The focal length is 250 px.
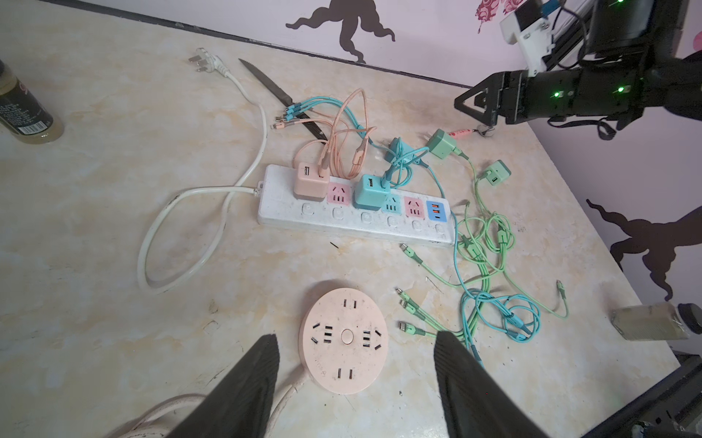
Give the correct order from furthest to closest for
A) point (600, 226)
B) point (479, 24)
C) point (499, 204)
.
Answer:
1. point (600, 226)
2. point (479, 24)
3. point (499, 204)

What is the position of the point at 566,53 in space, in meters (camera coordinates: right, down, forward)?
(0.609, -0.419, 0.699)

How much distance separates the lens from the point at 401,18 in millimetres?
561

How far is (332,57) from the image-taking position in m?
0.58

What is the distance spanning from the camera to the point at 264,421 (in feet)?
0.28

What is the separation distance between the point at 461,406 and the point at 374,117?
49.0cm

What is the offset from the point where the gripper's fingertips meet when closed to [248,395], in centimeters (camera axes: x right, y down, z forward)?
(-3.2, 0.2, -2.2)

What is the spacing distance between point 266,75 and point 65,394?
45.3 cm

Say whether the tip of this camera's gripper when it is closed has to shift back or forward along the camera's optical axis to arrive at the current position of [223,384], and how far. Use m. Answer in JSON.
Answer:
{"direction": "back", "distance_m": 0.027}

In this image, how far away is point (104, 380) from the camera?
0.719 feet

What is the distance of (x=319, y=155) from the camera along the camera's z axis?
0.41 m

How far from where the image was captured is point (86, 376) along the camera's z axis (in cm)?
21.7

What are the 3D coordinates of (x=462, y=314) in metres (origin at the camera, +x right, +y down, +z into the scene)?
(0.162, 0.146, 0.367)

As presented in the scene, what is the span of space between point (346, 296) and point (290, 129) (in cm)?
27.7

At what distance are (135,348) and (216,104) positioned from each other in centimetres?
31.9

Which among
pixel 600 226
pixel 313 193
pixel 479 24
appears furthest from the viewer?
pixel 600 226

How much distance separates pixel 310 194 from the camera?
12.53 inches

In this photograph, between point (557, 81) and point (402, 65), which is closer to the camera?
point (557, 81)

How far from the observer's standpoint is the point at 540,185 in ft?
1.98

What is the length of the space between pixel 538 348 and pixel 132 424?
1.701 ft

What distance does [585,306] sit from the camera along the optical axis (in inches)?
18.36

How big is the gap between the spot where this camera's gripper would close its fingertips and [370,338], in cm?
20.8

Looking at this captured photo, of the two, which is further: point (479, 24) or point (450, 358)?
point (479, 24)

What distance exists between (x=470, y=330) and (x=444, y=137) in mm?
325

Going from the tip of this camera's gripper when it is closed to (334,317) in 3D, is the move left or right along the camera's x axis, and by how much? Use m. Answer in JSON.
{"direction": "left", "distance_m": 0.022}

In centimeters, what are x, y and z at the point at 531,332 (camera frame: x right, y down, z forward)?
(27.3, 17.8, 37.8)
